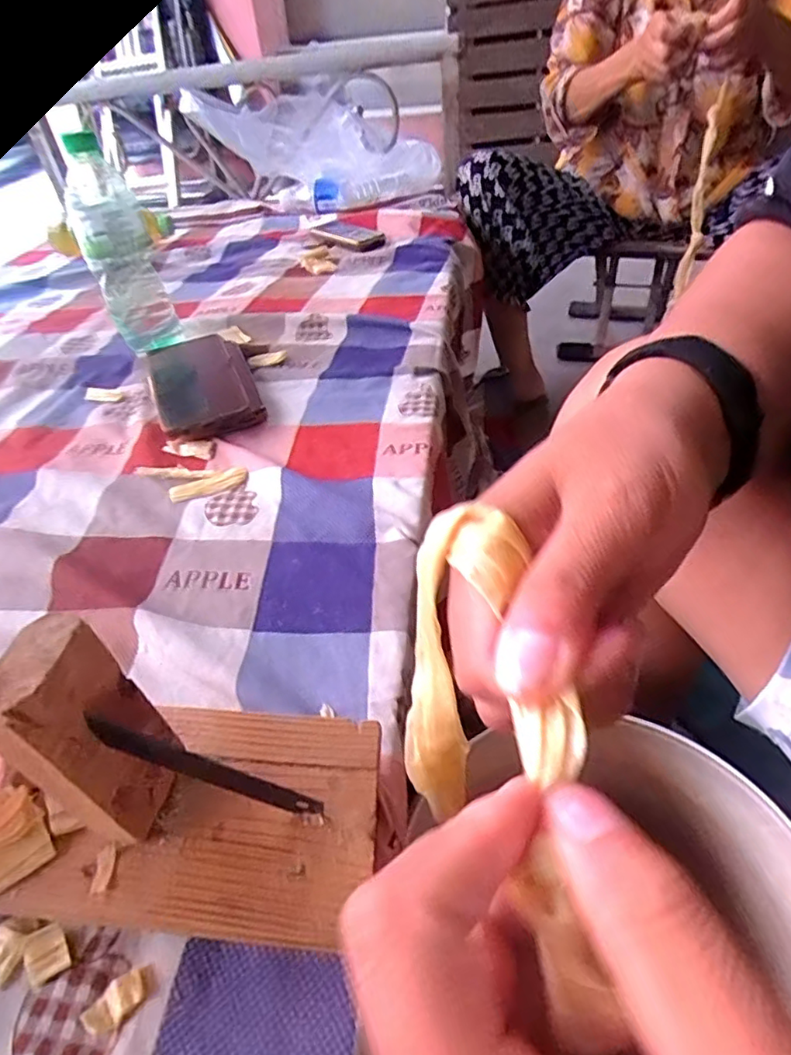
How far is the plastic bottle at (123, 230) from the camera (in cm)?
59.6
